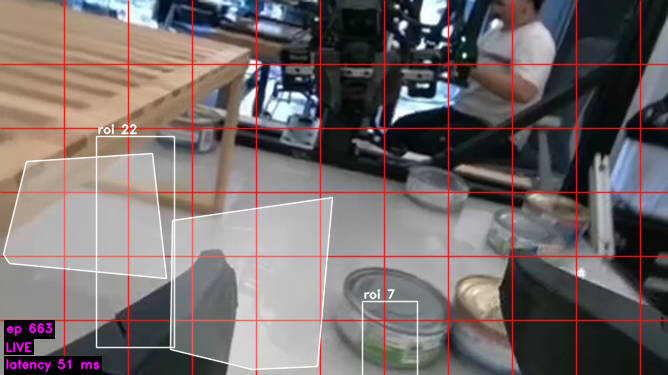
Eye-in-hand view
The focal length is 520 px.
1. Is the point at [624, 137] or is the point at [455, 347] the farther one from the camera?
Comparing how far the point at [624, 137] and the point at [455, 347] are from the camera, the farther is the point at [624, 137].
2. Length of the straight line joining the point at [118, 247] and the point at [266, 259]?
A string stretched from the point at [118, 247] to the point at [266, 259] would measure 4.2 inches.
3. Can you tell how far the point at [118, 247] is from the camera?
The camera's distance to the point at [118, 247] comes out to 14.2 inches.
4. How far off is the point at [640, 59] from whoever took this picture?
Measured from the camera, the point at [640, 59] is 27.1 inches away.
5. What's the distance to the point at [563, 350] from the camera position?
The point at [563, 350] appears at a camera distance of 3.3 inches.
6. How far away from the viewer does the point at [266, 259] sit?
The point at [266, 259] sits 15.3 inches from the camera.
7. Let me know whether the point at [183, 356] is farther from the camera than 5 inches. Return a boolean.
False
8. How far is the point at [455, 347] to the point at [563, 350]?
The vector from the point at [455, 347] to the point at [563, 350] has a length of 11.1 inches.
